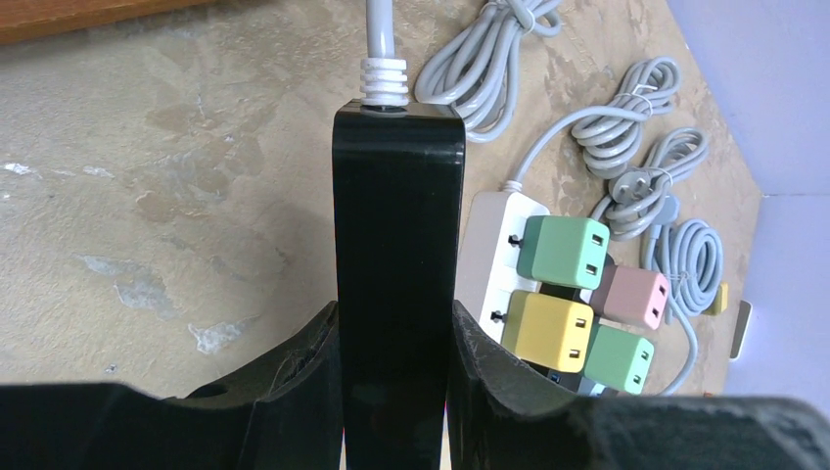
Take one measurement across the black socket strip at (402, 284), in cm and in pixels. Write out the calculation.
Real size ≈ 3.0 cm
Edge pixels: (337, 284), (453, 284)
Apparent size = 453 - 337 = 116 px
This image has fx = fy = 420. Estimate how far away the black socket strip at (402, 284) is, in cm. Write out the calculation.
Depth = focal length · real size / apparent size = 420 · 3.0 / 116 = 10.9 cm
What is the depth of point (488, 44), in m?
0.25
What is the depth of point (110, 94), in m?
0.16
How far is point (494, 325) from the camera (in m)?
0.27
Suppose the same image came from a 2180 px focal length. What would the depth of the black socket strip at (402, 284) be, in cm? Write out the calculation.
Depth = focal length · real size / apparent size = 2180 · 3.0 / 116 = 56.4 cm
